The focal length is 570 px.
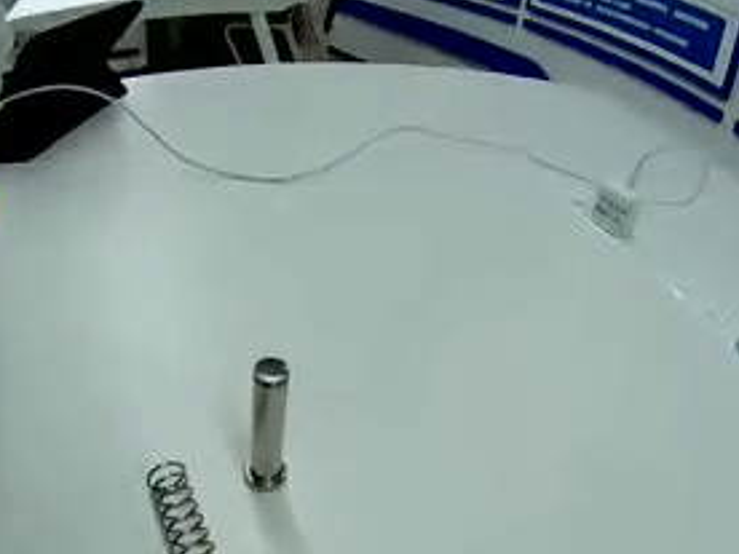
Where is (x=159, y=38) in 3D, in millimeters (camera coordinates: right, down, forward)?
(-1006, -1302, 2628)

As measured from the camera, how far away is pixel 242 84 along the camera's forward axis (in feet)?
2.192

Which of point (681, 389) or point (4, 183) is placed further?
point (4, 183)

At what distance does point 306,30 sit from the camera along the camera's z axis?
2.299 m

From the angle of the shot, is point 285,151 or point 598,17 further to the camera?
point 598,17

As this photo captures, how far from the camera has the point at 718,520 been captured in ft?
0.744

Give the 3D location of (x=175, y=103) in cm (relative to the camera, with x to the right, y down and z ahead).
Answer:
(-20.6, -20.5, 59.1)

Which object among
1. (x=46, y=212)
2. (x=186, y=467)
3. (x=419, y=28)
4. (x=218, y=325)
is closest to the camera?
(x=186, y=467)

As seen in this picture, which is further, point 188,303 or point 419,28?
point 419,28

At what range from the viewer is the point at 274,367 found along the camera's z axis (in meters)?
0.177

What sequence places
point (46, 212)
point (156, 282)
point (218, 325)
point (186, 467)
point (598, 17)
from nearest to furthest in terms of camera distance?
point (186, 467)
point (218, 325)
point (156, 282)
point (46, 212)
point (598, 17)

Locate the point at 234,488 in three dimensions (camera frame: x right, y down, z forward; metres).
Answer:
(-0.052, 0.081, 0.201)

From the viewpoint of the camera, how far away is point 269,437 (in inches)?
7.42

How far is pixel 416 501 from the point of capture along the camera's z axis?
0.210m

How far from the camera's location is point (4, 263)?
306 millimetres

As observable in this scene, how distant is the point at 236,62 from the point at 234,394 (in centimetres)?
231.8

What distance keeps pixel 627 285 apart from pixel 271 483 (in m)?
0.311

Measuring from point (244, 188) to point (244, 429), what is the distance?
0.766 ft

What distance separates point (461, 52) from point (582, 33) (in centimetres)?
91.0

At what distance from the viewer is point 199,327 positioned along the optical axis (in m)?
0.276

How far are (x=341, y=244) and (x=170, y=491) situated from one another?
0.684ft

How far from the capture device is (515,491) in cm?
22.3

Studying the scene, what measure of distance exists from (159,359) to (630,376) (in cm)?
26.0
